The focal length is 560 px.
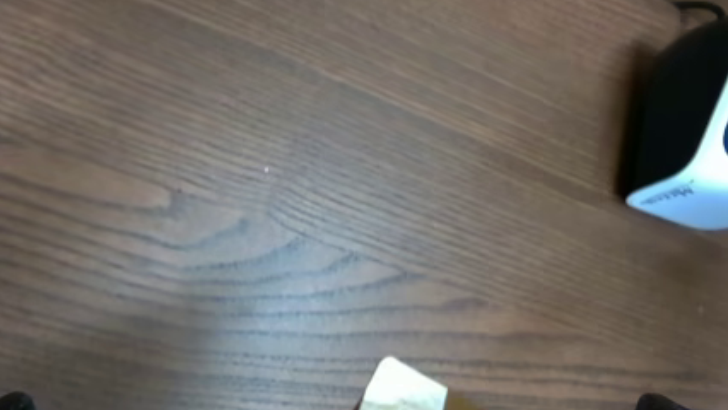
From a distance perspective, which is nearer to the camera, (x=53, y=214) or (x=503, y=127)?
(x=53, y=214)

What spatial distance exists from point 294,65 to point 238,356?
0.16 m

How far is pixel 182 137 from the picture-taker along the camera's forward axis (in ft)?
0.89

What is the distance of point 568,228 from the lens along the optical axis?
362 mm

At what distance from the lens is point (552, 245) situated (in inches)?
13.98

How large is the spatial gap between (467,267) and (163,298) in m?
0.17

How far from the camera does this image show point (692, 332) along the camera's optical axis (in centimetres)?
39.4

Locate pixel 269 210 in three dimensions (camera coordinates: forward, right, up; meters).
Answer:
(0.284, -0.049, -0.003)

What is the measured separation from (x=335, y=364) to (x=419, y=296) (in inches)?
2.42

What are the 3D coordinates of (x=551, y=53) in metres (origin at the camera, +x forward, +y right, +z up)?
(0.377, 0.122, 0.099)

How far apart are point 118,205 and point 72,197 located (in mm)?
20

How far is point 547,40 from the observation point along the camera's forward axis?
1.239 ft

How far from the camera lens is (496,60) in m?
0.36

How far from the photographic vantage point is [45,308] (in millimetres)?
236

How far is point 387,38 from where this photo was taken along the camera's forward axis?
32.8 cm

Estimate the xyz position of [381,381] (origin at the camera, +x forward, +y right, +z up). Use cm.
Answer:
(29.5, 0.9, -9.5)

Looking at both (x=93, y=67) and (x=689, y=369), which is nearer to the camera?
(x=93, y=67)

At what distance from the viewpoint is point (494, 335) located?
328 millimetres

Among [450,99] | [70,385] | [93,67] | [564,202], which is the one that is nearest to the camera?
[70,385]

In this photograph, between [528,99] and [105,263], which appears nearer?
[105,263]

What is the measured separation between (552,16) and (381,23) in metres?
0.13

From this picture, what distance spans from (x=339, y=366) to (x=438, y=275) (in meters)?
0.08

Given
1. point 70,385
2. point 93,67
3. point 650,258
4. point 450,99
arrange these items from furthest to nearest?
point 650,258 > point 450,99 > point 93,67 > point 70,385
